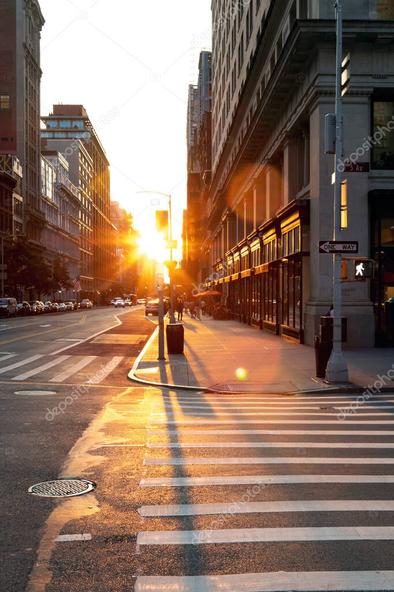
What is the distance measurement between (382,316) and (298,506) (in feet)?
61.0

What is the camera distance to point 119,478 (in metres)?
7.02

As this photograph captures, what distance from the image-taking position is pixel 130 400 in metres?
13.0

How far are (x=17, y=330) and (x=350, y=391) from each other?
85.6 ft

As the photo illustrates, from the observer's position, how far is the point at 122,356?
23.0 m

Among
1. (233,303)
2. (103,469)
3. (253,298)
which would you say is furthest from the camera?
(233,303)

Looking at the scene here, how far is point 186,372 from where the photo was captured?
17.5 m

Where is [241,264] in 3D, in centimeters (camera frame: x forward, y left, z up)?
(4856, -366, 258)

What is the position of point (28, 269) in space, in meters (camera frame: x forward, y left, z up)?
(75.00, 21.59, 3.32)

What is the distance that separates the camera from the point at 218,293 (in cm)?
5528

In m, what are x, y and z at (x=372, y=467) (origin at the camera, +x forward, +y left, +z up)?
(7.44, -2.23, -2.17)

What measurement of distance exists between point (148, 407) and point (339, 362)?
5603 millimetres

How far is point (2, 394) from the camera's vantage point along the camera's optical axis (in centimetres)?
1331

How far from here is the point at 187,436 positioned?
30.5ft

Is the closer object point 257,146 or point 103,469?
point 103,469

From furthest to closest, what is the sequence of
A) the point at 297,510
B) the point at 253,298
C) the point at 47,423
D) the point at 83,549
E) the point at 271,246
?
the point at 253,298 > the point at 271,246 > the point at 47,423 > the point at 297,510 > the point at 83,549

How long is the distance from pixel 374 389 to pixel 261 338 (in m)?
15.1

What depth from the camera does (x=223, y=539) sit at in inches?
204

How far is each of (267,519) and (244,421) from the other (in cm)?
484

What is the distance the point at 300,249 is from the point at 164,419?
53.3ft

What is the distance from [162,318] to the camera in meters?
20.7

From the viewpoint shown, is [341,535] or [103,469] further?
[103,469]

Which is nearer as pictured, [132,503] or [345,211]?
[132,503]
